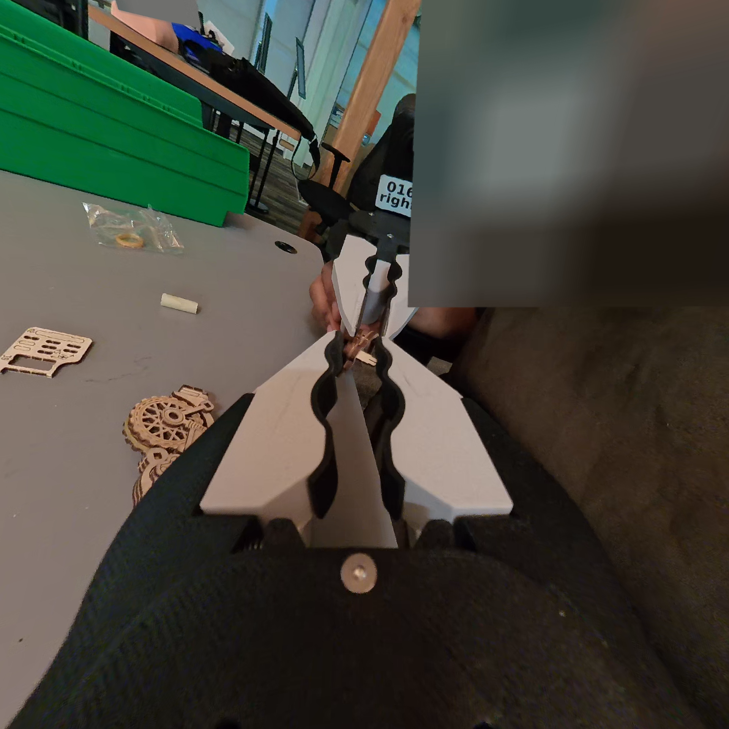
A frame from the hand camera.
Operator: Tell which is farther away: the spot at pixel 433,368 or the spot at pixel 18,605.
Robot: the spot at pixel 433,368
Operator: Compare the depth of the spot at pixel 30,355 and the spot at pixel 435,415; which is closer to the camera?
Robot: the spot at pixel 435,415
Operator: Compare the depth of the spot at pixel 513,335 and the spot at pixel 256,579; which is closer to the camera?
Robot: the spot at pixel 256,579
Operator: Depth of the spot at pixel 311,32 from the viewer?
Robot: 4538 mm
Operator: Please estimate how far the spot at pixel 311,32 lies from the spot at pixel 513,335.
Robot: 6578 mm
Operator: Q: distance between the spot at pixel 256,579 and the spot at pixel 18,605?
Robot: 123 mm
